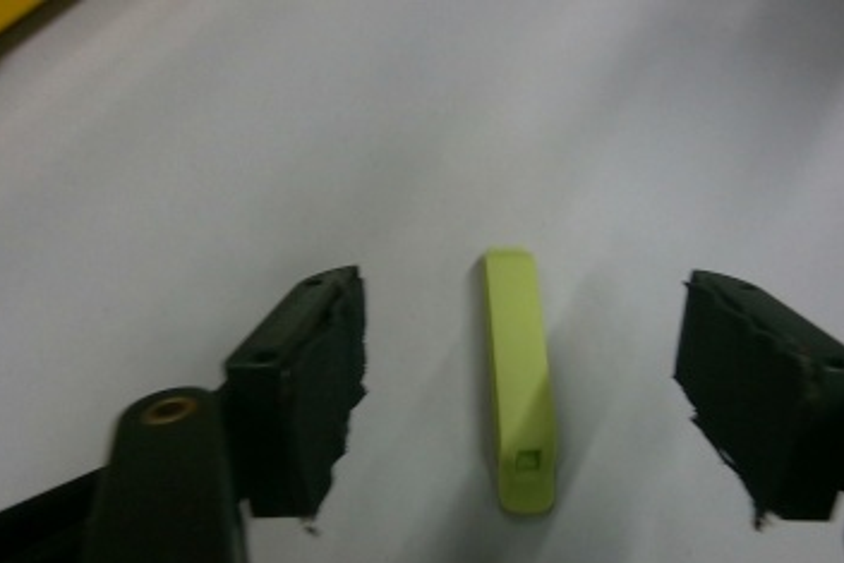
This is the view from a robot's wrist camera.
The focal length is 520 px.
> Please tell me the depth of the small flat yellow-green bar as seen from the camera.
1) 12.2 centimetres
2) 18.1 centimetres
1
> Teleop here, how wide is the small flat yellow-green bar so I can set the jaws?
1.3 centimetres
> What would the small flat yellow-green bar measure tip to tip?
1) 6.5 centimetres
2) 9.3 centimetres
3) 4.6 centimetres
1
